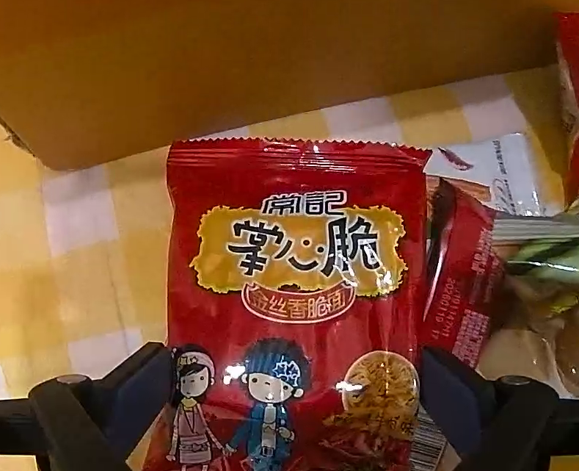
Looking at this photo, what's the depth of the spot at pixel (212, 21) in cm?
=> approximately 13.9 cm
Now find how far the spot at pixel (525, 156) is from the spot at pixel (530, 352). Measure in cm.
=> approximately 8.1 cm
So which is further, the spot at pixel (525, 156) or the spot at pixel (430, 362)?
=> the spot at pixel (525, 156)
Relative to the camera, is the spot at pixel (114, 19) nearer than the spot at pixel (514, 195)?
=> yes
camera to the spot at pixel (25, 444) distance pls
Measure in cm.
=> approximately 8.8 cm
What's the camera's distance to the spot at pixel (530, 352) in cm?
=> approximately 16.8 cm
